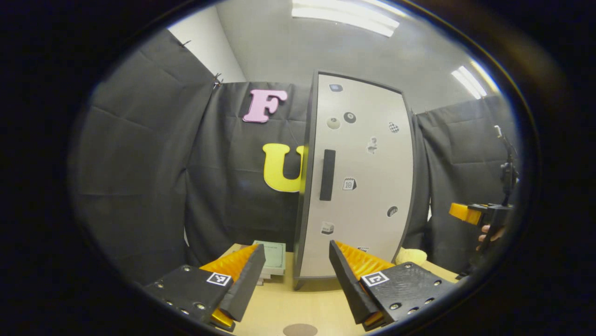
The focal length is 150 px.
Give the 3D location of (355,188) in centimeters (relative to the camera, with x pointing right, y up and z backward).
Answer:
(16.8, -5.8, -40.0)

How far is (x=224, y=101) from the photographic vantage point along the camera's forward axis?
0.939 meters

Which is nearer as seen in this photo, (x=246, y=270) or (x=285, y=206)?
(x=246, y=270)

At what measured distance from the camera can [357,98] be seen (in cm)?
42.1

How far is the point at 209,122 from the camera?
0.874 metres

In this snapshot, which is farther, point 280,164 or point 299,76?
point 299,76

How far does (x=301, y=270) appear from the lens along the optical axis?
1.292 ft

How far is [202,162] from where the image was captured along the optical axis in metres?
0.842

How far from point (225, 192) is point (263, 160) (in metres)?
0.338

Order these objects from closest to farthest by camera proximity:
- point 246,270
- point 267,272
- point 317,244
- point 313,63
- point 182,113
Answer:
point 246,270 → point 317,244 → point 267,272 → point 182,113 → point 313,63

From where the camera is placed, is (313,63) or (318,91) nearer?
(318,91)

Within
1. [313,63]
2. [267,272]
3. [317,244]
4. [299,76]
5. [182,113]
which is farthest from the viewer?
[299,76]

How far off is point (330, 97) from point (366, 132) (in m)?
0.171

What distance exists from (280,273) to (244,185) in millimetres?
602

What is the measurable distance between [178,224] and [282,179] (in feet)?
2.532

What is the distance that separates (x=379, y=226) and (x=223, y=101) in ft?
4.215

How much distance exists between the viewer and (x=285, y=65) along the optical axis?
1.935 meters

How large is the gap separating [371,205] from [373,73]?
2.445 metres

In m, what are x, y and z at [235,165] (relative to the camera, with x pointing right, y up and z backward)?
(-0.382, 0.036, -0.881)

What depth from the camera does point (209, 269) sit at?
0.074 m

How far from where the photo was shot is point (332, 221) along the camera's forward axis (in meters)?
0.393

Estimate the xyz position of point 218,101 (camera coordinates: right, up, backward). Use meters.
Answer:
(-0.601, 0.607, -0.917)

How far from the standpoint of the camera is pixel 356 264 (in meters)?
0.089
